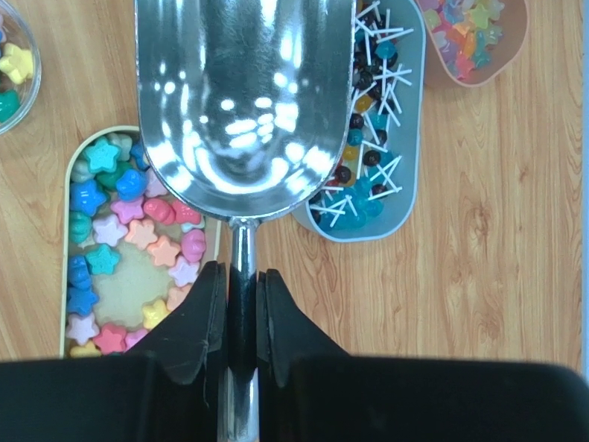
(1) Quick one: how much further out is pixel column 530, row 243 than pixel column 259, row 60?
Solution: 422 millimeters farther.
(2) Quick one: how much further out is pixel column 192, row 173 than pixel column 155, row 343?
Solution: 44 millimeters farther.
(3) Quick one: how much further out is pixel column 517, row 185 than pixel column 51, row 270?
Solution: 195 millimeters farther.
